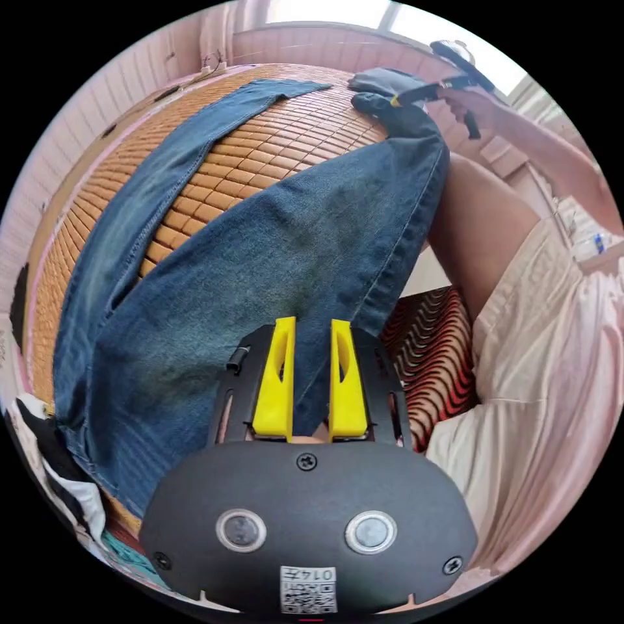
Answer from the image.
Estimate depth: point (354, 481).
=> 1.6 inches
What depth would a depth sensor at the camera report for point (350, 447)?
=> 2.0 inches
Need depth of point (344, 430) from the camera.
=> 2.5 inches
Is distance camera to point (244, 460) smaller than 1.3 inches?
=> no
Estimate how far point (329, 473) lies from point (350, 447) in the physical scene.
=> 0.4 inches
